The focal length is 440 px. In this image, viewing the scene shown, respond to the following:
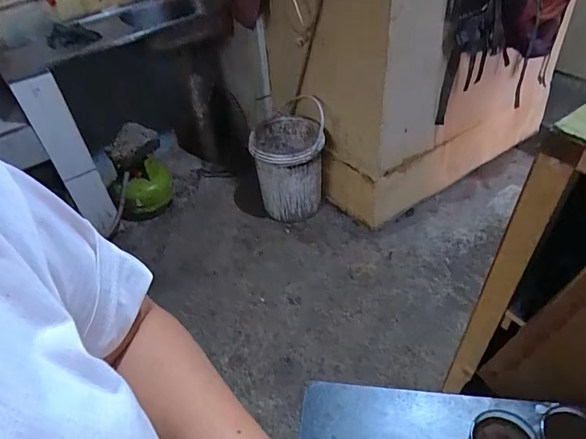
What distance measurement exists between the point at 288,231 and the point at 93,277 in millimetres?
1525

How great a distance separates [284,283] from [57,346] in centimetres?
142.0

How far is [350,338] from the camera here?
145.1 cm

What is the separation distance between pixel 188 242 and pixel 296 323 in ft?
1.884

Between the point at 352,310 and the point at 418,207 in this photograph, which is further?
the point at 418,207

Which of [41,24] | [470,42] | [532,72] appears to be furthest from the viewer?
[532,72]

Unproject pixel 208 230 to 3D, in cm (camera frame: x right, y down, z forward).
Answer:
(-35.1, 4.6, 181.2)

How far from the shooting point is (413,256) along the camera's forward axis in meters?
1.702

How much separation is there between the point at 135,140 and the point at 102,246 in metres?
1.484

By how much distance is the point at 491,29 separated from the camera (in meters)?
1.570

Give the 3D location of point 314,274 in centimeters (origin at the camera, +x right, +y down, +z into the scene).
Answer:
(8.2, 20.5, 163.8)

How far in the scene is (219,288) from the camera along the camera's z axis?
5.244 feet

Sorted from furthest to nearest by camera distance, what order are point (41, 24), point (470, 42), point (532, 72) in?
point (532, 72)
point (470, 42)
point (41, 24)

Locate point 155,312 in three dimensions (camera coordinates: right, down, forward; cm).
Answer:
(-12.0, 8.1, 38.3)

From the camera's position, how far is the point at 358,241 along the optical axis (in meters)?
1.779

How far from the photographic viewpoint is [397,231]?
179.3 cm

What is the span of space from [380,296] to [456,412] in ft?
3.267

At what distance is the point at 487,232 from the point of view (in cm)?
175.9

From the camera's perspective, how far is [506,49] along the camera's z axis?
5.368 ft

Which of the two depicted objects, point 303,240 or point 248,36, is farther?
point 303,240

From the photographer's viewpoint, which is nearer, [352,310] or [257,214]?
[352,310]

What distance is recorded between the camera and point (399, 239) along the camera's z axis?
176.5cm

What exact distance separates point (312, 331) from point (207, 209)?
725 millimetres
